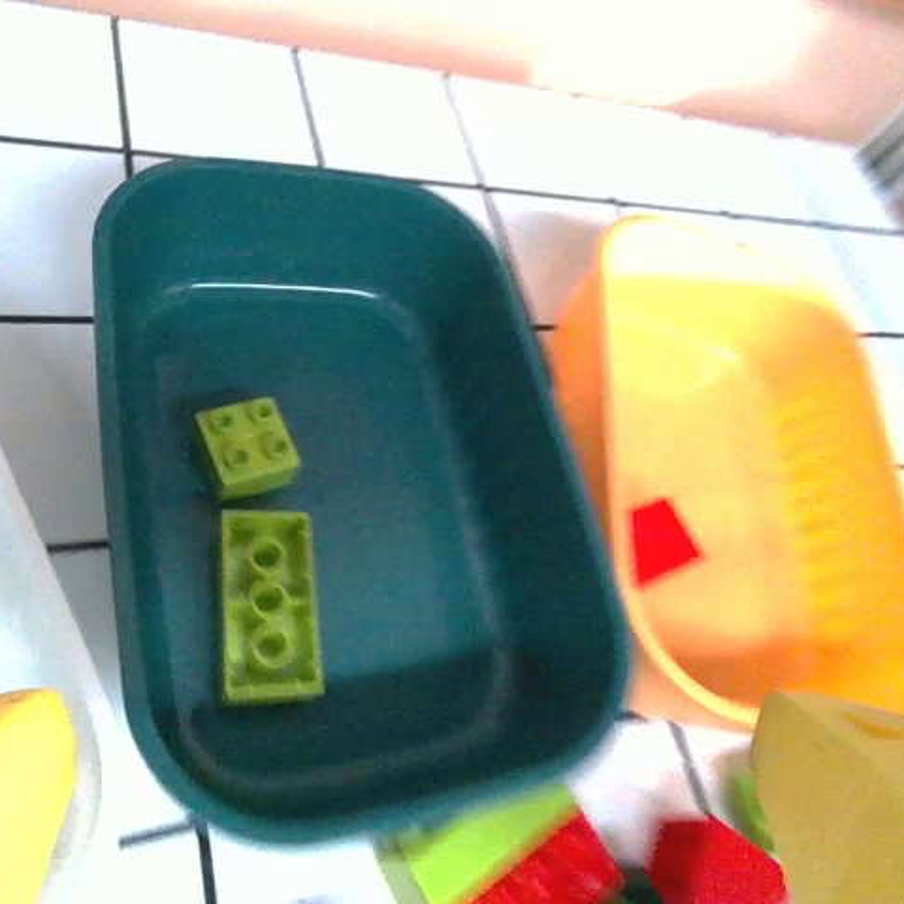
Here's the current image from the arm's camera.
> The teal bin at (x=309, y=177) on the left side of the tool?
yes
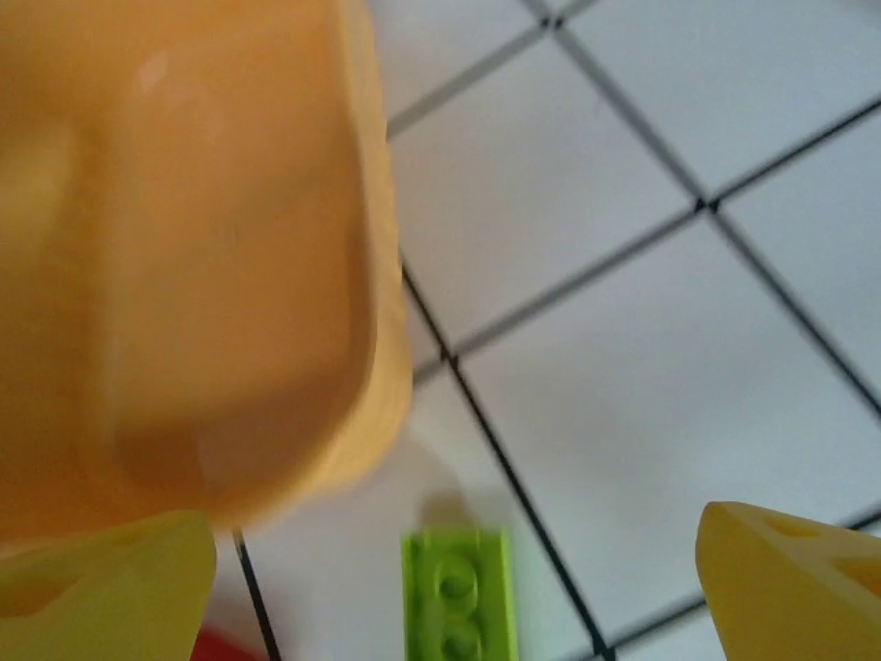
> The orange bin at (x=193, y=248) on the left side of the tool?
yes
